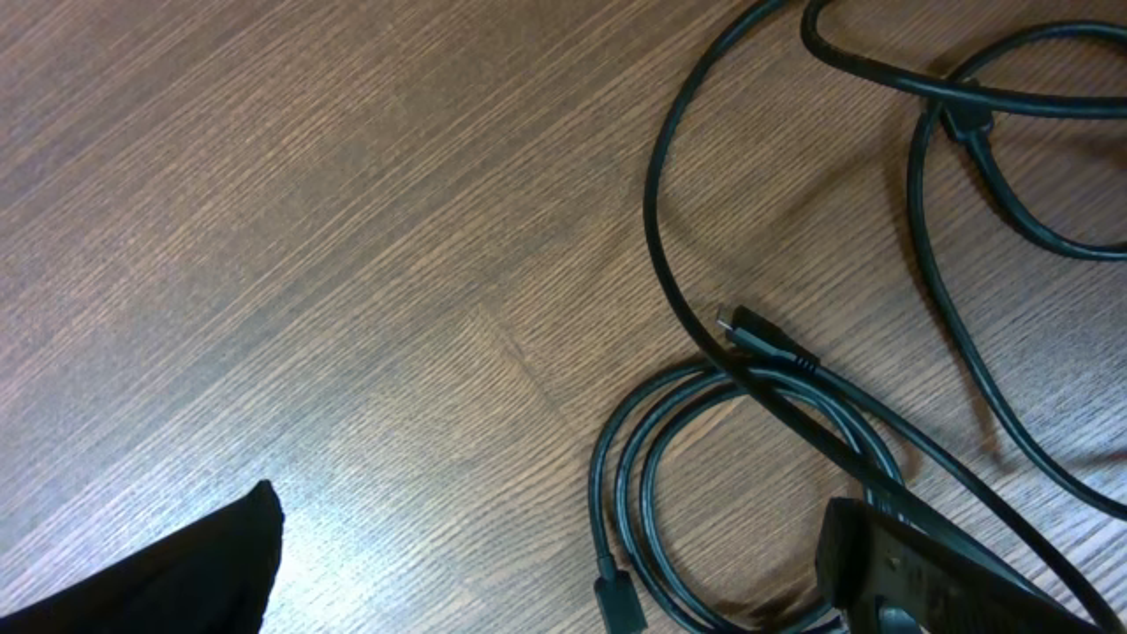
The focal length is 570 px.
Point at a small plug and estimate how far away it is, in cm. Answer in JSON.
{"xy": [752, 333], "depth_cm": 22.7}
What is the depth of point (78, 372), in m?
0.262
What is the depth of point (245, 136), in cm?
26.0
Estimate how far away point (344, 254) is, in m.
0.252
